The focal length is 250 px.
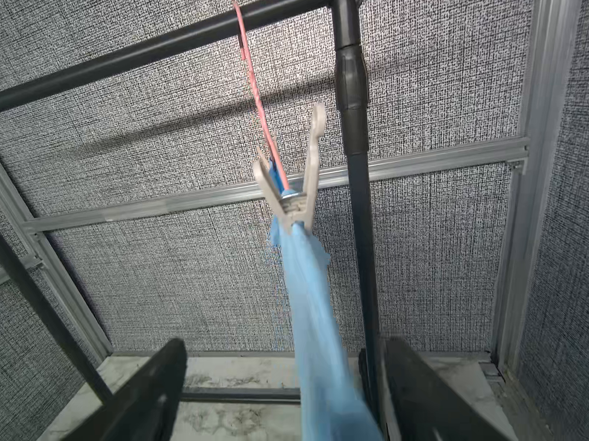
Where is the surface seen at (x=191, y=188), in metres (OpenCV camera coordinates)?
(-0.242, -0.071, 0.570)

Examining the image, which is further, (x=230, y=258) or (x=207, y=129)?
(x=230, y=258)

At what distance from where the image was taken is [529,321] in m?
0.51

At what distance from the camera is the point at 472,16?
360 mm

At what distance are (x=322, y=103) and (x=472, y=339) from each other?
0.59 m

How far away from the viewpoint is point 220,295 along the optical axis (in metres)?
0.69

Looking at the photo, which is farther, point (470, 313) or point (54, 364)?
point (54, 364)

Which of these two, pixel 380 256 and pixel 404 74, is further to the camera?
pixel 380 256

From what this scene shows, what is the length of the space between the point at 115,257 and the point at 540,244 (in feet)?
3.30

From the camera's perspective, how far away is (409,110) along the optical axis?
0.42 metres

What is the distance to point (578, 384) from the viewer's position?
44.2 cm

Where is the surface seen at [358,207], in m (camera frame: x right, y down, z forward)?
(0.071, -0.014, 0.277)

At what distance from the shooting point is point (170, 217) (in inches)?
24.33

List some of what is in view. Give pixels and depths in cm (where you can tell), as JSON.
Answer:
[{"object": "rack post", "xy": [356, 153], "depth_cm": 25.7}, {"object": "hanger", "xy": [258, 96]}]

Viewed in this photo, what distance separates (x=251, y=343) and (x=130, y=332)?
44.2 centimetres

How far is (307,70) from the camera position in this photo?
42.6 centimetres

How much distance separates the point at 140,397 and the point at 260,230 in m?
0.51

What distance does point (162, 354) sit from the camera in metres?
0.08
